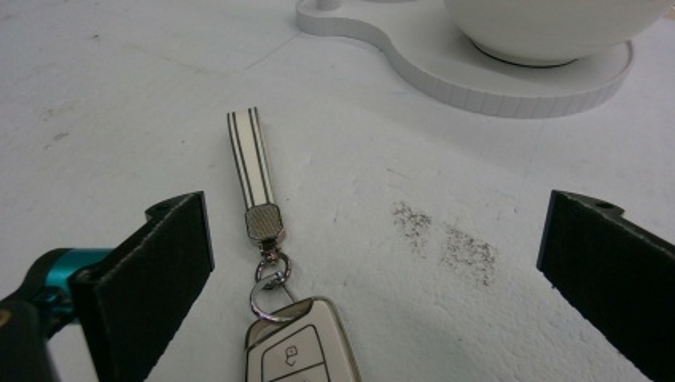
Query: Is it the striped white strap located at (249, 163) or the white car key located at (298, 350) that's closer to the camera?
Result: the white car key
Query: what's the real distance the striped white strap located at (249, 163) to point (394, 120)
A rough figure will do.
Result: 93 mm
Query: Find how much deeper point (478, 40) is than point (147, 185) in this image. A rough figure will do.
Result: 34 mm
Query: Order point (639, 74) and point (639, 247) by distance to the camera: which is closest?
Result: point (639, 247)
Query: Is distance camera to point (556, 244) smaller than 200 mm? True or false?
Result: true
Query: need distance the white car key located at (298, 350) to point (556, 244)
A rough figure will do.
Result: 82 mm
Query: Q: distance between point (147, 185) and point (639, 247)? A rough figure will do.
Result: 201 mm
Query: Estimate how far from the lens point (394, 120) is. A rough figure will do.
Result: 212 mm
